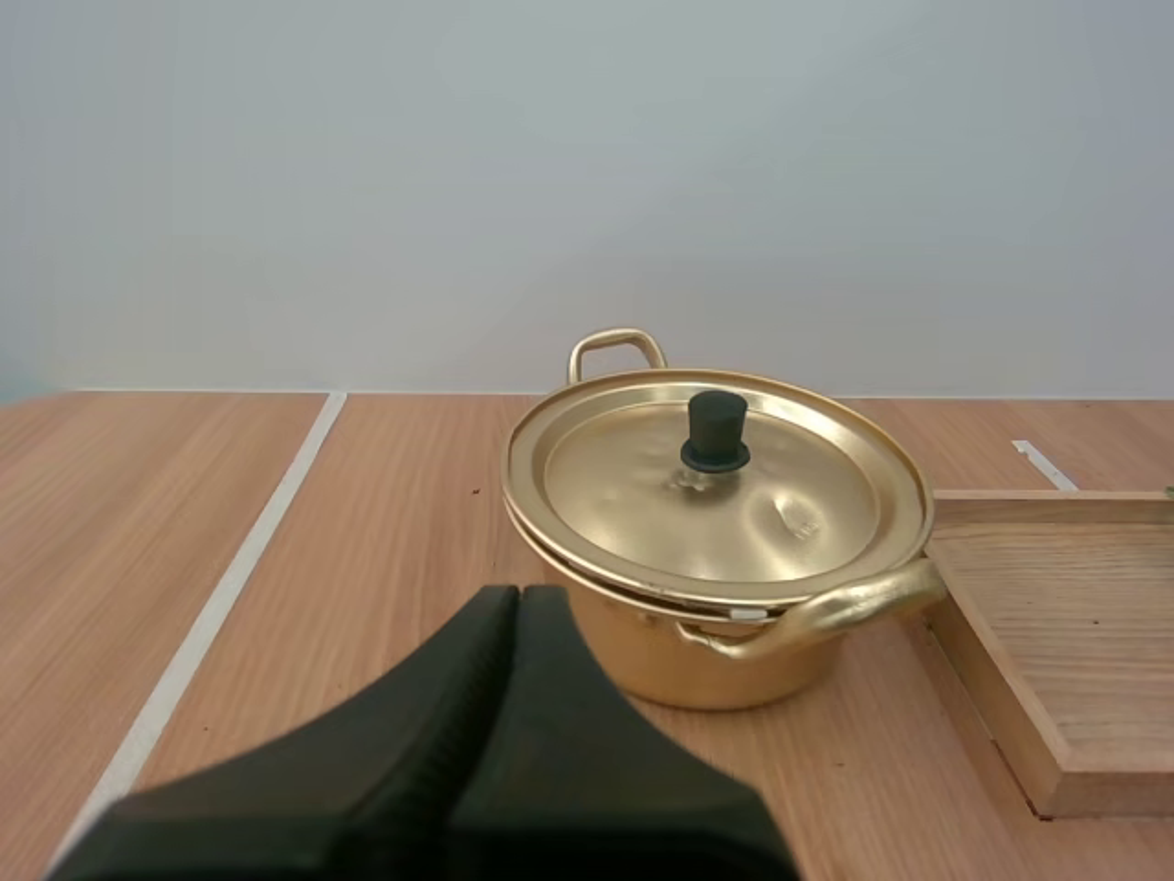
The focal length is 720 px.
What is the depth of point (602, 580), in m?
0.235
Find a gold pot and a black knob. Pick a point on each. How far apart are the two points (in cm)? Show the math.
Gold pot: at (727, 522), depth ≈ 25.7 cm
Black knob: at (716, 448), depth ≈ 27.8 cm
Difference across the image ≈ 2.6 cm
Depth difference = 27.8 − 25.7 = 2.1 cm
Straight-line distance = √(difference across the image² + depth difference²) = √(2.6² + 2.1²) = 3.3 cm
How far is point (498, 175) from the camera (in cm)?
42.2
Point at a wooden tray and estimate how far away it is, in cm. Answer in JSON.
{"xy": [1053, 624], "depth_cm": 30.5}
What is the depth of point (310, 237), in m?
0.439
